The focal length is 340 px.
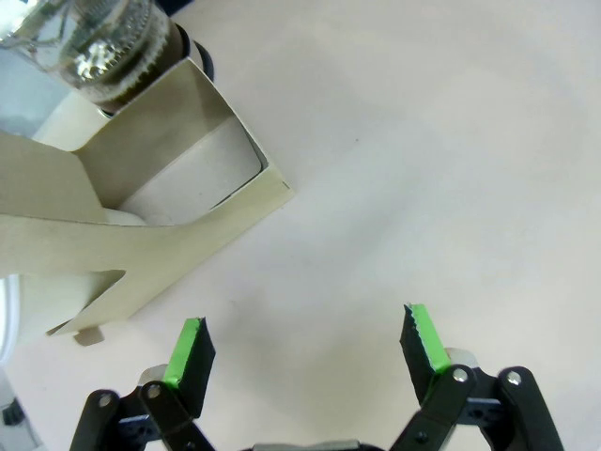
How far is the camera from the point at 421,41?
0.24 m

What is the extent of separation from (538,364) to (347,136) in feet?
0.78

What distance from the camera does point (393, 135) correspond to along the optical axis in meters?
0.24

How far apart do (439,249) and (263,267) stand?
0.417 ft

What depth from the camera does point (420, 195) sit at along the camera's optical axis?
0.767ft

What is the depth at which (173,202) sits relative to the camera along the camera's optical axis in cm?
25.9

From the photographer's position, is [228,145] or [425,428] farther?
[228,145]

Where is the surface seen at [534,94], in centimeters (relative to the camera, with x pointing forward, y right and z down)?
(22.5, 20.0, -11.6)

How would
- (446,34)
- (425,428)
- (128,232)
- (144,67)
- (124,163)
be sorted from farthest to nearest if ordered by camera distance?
1. (446,34)
2. (124,163)
3. (144,67)
4. (128,232)
5. (425,428)

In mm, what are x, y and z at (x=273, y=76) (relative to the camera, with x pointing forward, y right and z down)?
(257, -22, -125)

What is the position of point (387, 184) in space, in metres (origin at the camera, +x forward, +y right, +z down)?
(0.238, 0.062, -0.033)

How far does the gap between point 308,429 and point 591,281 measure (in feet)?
0.86

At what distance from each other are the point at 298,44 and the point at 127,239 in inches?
8.26

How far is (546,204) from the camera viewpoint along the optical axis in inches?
8.61

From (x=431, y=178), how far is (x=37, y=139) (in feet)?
1.31

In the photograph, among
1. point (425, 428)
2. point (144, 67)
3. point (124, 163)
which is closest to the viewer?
point (425, 428)

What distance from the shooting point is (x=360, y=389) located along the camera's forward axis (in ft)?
0.75

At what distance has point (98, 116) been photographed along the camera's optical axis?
28.0 cm

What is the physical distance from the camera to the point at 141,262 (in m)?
0.18

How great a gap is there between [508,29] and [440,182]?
0.571ft

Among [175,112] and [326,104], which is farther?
[326,104]

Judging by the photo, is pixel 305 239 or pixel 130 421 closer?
pixel 130 421

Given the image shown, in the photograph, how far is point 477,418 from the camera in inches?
3.32
